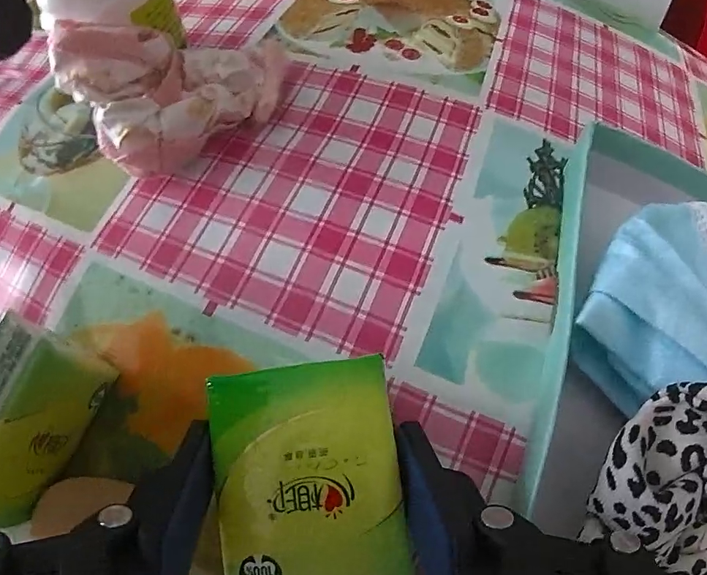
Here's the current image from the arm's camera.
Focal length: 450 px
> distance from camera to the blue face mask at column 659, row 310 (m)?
0.105 metres.
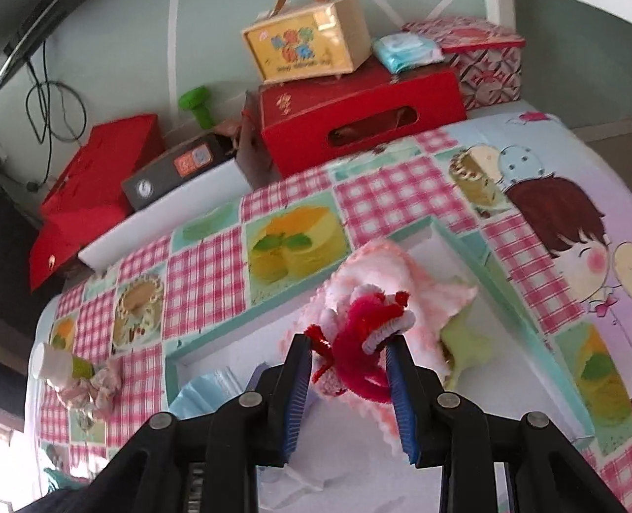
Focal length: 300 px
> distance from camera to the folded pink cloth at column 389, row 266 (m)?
0.203 metres.
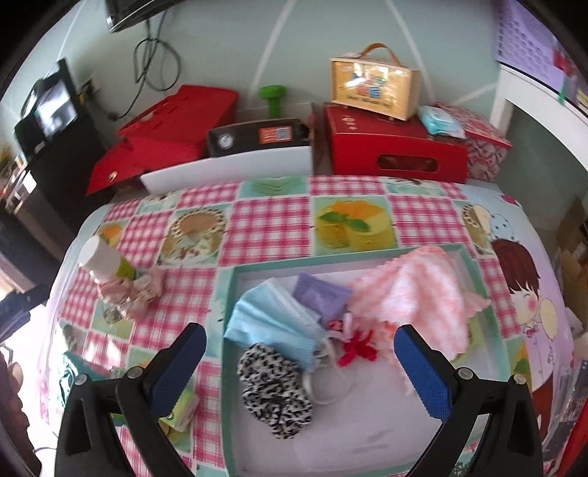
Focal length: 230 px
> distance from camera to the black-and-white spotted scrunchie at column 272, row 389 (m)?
0.173 metres.
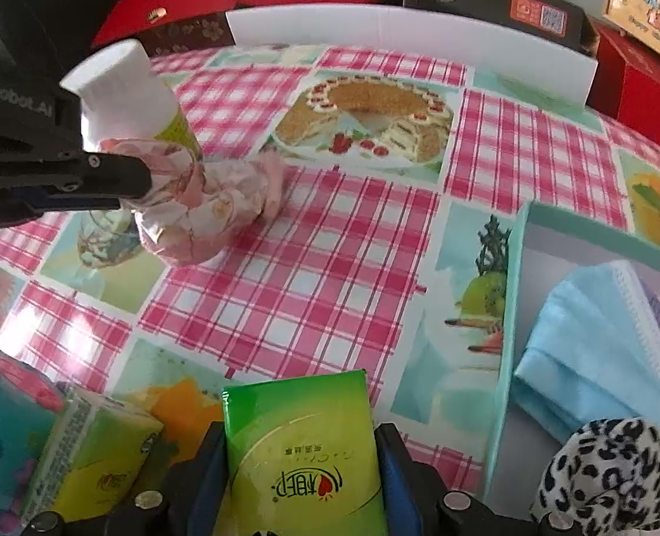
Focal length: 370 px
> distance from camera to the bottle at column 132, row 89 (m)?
0.145 metres.
